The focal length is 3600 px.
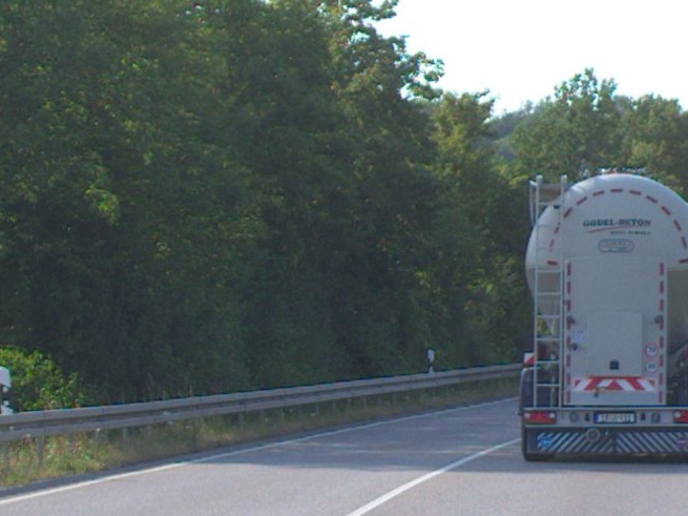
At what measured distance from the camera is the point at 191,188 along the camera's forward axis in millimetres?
66952

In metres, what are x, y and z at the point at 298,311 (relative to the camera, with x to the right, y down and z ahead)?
(-0.98, 1.15, 77.82)

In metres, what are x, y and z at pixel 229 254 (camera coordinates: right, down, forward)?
(-2.31, -0.05, 72.88)

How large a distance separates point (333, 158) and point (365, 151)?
5.14 feet

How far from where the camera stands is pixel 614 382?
46277 mm

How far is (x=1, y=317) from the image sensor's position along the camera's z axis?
54.5 meters

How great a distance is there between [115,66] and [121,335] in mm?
5531

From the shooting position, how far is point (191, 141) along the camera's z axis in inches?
2521

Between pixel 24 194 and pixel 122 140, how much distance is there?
782 centimetres

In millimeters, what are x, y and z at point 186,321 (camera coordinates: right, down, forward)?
(-2907, 1148, 66379)

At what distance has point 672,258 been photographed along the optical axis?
46.4m

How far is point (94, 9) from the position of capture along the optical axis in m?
54.5

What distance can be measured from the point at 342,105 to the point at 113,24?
1705 centimetres

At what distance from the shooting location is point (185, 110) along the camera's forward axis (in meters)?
56.7

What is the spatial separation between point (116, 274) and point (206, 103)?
5622 millimetres

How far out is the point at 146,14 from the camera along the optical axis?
63290 mm

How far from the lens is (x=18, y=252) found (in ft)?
180

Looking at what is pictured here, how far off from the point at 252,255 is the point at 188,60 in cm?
1727
